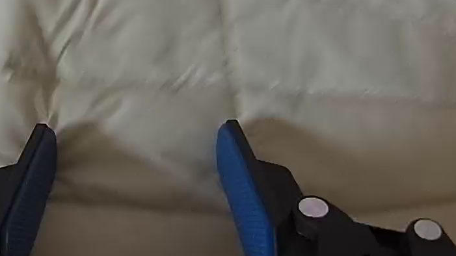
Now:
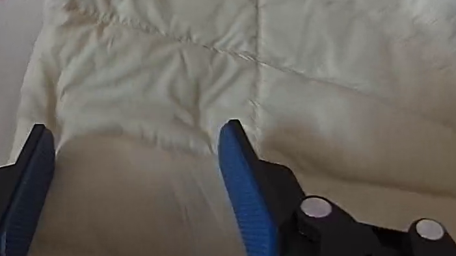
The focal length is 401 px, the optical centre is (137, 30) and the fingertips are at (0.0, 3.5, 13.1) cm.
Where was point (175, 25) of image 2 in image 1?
[122, 72]
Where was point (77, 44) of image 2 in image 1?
[25, 101]
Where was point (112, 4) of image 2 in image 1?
[51, 59]
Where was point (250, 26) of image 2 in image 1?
[218, 52]
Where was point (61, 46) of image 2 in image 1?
[9, 104]
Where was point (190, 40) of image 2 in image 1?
[142, 86]
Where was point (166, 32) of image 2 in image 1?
[112, 82]
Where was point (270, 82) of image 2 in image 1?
[254, 109]
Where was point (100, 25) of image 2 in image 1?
[45, 81]
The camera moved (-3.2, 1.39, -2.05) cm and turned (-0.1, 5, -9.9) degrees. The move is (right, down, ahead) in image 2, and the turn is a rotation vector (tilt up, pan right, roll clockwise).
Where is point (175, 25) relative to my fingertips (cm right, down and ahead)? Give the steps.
Match in image 1: (122, 72)
Lens distortion: small
Corrected for the turn = (122, 72) rotated by (0.1, -5, 9.9) degrees = (80, 65)
Disparity in x = 80 - 175 = -95 px
Pixels from centre = 80 - 137 = -57 px
Depth = (focal length * move right - pixels from centre * move ahead) / disparity = (401 * (-3.2) - (-57) * (-2.05)) / (-95) = (-1283.2 - 116.85) / (-95) = -1400.05 / (-95) = 14.7 cm
Right of the camera = (x - centre x) * depth / focal length = (175 - 137) * 14.7 / 401 = 1.4 cm
Down from the camera = (y - centre y) * depth / focal length = (25 - 30) * 14.7 / 401 = -0.2 cm
From the fingertips = (right, down, depth) - fingertips = (1.4, -0.2, 14.7) - (0.0, 3.5, 13.1) = (1.4, -3.7, 1.6) cm
Between the fingers? no
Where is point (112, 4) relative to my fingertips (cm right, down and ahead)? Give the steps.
Match in image 1: (51, 59)
Lens distortion: small
Corrected for the turn = (51, 59) rotated by (0.1, -5, 9.9) degrees = (10, 40)
Disparity in x = 10 - 112 = -102 px
Pixels from centre = 10 - 137 = -127 px
Depth = (focal length * move right - pixels from centre * move ahead) / disparity = (401 * (-3.2) - (-127) * (-2.05)) / (-102) = (-1283.2 - 260.35) / (-102) = -1543.55 / (-102) = 15.1 cm
Right of the camera = (x - centre x) * depth / focal length = (112 - 137) * 15.1 / 401 = -0.9 cm
Down from the camera = (y - centre y) * depth / focal length = (4 - 30) * 15.1 / 401 = -1.0 cm
From the fingertips = (right, down, depth) - fingertips = (-0.9, -1.0, 15.1) - (0.0, 3.5, 13.1) = (-0.9, -4.5, 2.0) cm
Between the fingers? no
